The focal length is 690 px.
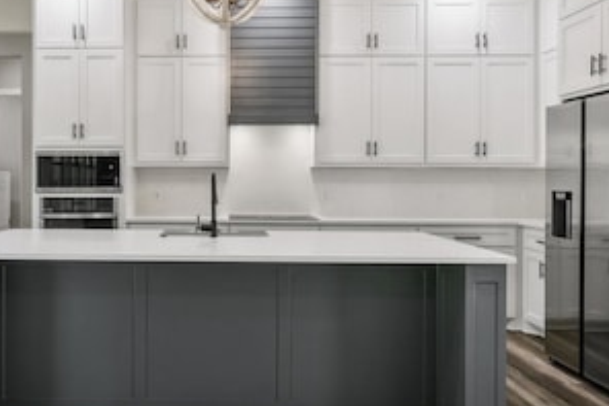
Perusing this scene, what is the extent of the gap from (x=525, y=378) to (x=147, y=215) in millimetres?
3170

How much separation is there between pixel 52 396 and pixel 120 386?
1.15ft

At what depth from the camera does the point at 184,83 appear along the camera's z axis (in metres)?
5.56

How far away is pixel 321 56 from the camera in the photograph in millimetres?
5738

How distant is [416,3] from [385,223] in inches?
72.8

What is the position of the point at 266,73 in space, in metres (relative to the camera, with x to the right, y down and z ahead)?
(-0.33, -1.06, 5.63)

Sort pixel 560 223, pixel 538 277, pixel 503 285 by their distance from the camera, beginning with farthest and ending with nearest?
pixel 538 277
pixel 560 223
pixel 503 285

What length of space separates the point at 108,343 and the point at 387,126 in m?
3.27

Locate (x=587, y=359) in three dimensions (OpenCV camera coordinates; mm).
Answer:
(1632, 913, 4381)

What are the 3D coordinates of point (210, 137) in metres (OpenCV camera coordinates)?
(-0.78, -0.54, 5.60)

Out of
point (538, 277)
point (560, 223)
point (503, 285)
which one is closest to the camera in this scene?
point (503, 285)

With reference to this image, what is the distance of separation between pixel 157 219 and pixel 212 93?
1.13m

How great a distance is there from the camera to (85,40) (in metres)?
5.24

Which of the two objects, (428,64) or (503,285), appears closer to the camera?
(503,285)

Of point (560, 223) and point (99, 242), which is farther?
point (560, 223)

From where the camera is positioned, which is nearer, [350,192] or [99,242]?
[99,242]

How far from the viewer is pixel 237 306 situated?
3.39 meters

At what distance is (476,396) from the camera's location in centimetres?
313

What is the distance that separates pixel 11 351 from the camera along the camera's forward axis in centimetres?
332

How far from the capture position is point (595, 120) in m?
4.19

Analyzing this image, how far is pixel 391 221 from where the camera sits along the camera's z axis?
18.4ft

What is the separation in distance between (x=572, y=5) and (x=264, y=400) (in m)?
3.13

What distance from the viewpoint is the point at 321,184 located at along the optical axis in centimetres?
607
